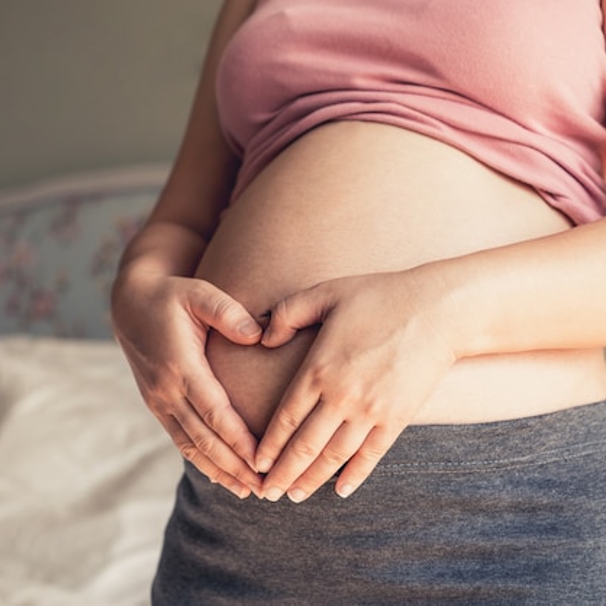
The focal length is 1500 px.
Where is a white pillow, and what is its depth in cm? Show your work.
Location: (67, 473)
Edge pixels: (26, 577), (113, 345)
Apparent span = √((113 − 26)² + (577 − 345)²) = 248 px
Real span ≈ 36.8 cm
Depth = focal length × real span ÷ apparent span = 1500 × 36.8 ÷ 248 = 222.6 cm
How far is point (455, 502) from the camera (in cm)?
112.0
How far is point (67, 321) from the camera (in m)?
2.897
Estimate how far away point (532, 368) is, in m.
1.152
